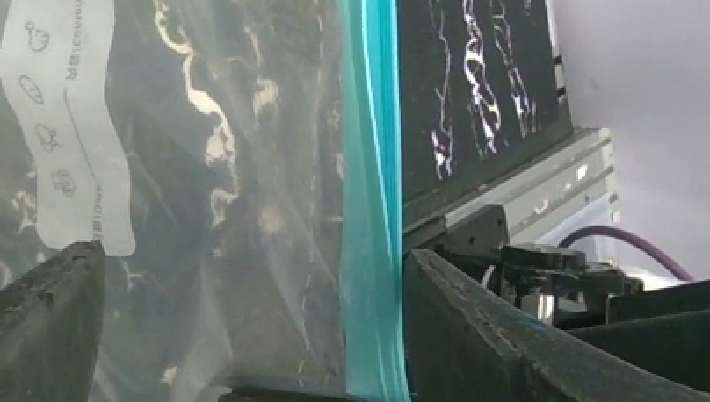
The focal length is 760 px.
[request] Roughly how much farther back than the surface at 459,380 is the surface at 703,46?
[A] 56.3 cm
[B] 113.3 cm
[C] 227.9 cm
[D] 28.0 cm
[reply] A
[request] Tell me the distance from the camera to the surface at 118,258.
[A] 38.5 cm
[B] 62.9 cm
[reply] A
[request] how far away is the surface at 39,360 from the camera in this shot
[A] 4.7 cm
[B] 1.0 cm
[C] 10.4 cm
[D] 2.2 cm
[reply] C
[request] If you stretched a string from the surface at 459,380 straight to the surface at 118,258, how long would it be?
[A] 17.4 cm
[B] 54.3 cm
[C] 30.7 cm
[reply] C
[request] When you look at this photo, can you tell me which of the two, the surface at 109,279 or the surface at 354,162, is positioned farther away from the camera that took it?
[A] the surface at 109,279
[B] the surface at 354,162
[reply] A
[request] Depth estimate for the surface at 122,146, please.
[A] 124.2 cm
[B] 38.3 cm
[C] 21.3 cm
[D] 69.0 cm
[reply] B
